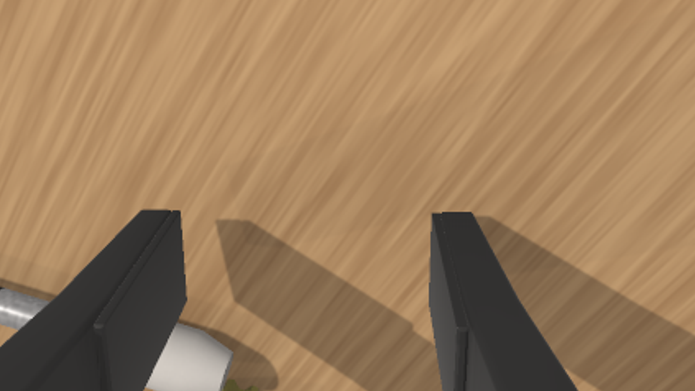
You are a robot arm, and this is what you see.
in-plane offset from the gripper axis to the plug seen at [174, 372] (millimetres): 25 left / 25 down
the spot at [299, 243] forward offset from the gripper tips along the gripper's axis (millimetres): 9
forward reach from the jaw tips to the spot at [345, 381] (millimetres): 13
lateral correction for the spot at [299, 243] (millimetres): 2 left
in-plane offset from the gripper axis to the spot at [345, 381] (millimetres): 6 right / 34 down
